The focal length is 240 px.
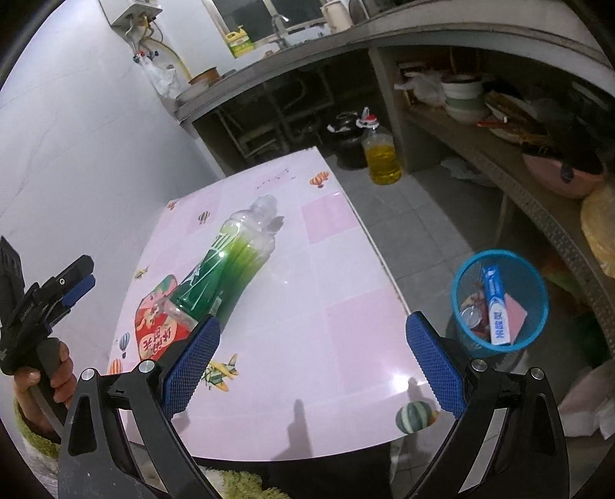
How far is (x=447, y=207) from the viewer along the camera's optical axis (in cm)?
87.1

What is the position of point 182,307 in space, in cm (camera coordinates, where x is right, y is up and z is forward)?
(-15.5, -6.4, 24.2)

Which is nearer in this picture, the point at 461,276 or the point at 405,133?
the point at 461,276

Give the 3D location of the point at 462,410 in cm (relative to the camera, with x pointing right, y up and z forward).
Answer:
(4.7, -5.0, 5.1)

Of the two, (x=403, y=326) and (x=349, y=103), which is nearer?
(x=403, y=326)

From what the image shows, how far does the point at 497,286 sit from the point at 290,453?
53.8 centimetres

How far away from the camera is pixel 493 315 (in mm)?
402

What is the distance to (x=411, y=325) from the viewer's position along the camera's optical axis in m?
0.104

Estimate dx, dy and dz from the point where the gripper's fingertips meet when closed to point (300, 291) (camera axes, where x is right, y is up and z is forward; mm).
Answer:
(-18, -8, 148)

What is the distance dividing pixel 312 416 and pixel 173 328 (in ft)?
0.848

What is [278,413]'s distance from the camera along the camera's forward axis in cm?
18.6

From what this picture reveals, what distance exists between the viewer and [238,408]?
200 millimetres

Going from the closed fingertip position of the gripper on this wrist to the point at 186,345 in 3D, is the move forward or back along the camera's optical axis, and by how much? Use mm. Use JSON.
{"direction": "back", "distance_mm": 50}

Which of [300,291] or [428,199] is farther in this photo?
[428,199]

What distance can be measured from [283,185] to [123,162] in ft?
2.030

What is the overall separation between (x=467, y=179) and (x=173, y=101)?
5.146ft

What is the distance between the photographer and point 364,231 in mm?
303

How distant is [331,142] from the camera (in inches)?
48.05

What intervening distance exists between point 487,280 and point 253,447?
22.44 inches

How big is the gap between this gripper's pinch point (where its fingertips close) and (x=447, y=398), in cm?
8.2

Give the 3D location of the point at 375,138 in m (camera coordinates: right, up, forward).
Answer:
(0.277, 0.522, 0.965)

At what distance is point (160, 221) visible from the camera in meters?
0.660

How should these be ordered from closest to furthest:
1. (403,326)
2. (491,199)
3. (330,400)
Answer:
(330,400) < (403,326) < (491,199)

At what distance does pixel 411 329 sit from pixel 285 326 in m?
0.174

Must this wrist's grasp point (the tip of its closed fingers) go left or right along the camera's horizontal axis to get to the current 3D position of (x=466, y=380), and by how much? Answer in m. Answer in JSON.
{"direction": "right", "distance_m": 0.050}

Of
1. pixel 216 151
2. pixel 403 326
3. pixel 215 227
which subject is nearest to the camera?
pixel 403 326

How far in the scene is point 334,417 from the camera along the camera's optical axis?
0.169m
